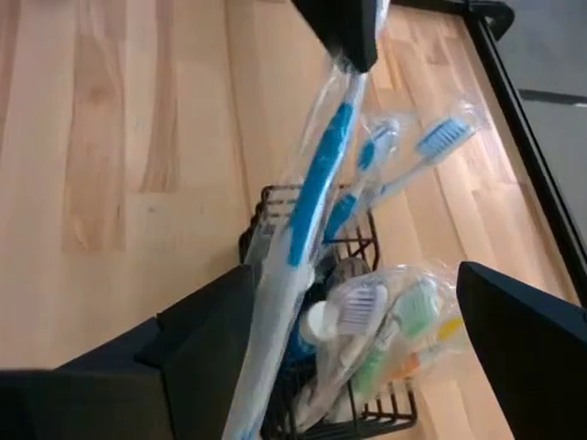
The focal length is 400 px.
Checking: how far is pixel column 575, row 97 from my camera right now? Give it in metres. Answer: Looks like 1.933 m.
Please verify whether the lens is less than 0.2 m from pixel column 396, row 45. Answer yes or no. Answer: No
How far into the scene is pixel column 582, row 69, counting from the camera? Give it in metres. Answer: Maybe 2.034 m.
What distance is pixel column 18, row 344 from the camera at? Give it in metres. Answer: 0.279 m from the camera.
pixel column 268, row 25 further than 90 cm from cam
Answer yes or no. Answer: No
